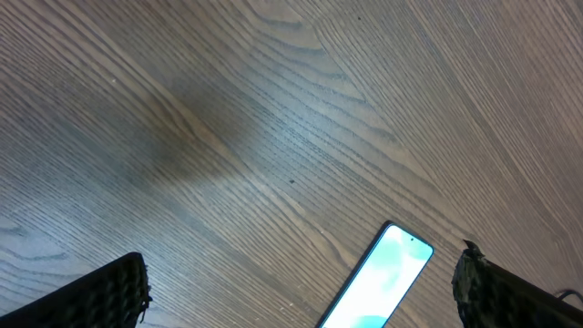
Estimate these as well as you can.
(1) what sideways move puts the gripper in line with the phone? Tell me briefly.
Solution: That's 0.116 metres to the right.
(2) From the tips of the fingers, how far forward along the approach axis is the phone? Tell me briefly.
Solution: About 0.182 metres, forward only.
